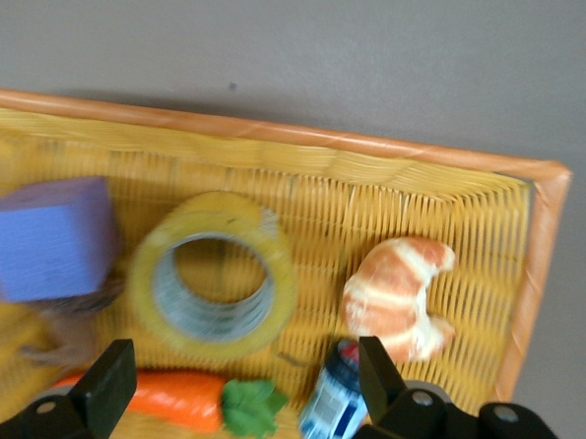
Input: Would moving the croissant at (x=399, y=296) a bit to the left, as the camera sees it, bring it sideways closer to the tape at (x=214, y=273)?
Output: yes
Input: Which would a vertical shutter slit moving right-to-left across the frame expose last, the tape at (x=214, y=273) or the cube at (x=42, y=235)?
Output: the cube
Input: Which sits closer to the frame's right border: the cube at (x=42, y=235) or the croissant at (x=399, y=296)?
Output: the croissant
